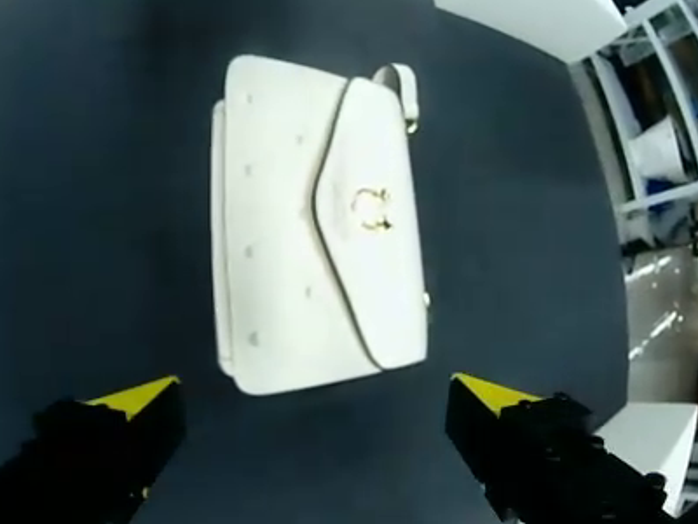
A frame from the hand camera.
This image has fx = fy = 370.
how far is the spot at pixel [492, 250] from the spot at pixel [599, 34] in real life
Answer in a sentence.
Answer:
The estimated distance from the spot at pixel [492, 250] to the spot at pixel [599, 34] is 42 centimeters.
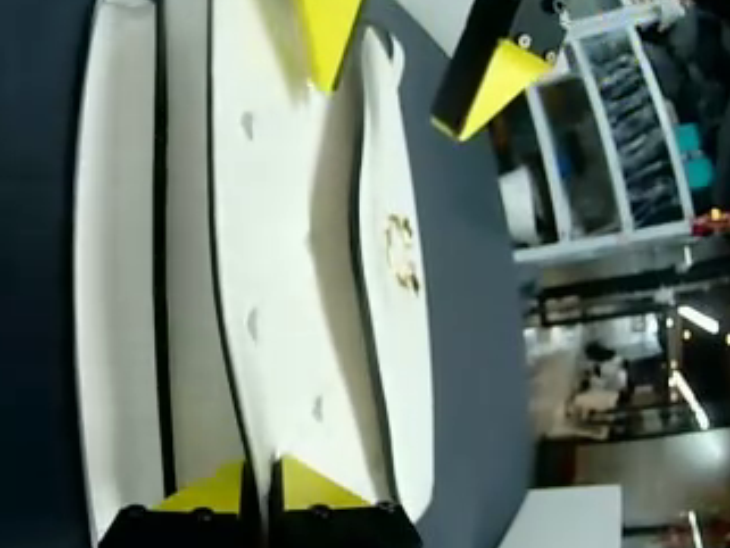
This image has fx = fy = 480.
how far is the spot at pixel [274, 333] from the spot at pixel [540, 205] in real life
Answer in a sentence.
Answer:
The estimated distance from the spot at pixel [274, 333] to the spot at pixel [540, 205] is 263 centimeters.
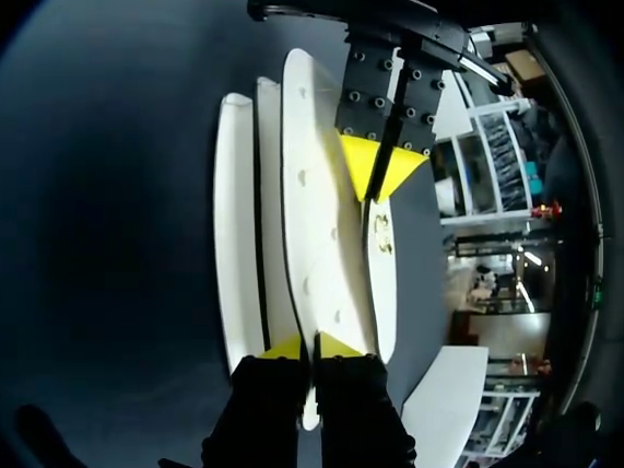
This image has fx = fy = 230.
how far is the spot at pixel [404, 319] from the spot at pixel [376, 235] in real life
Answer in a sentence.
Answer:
The estimated distance from the spot at pixel [404, 319] to the spot at pixel [376, 235] is 24 centimeters.
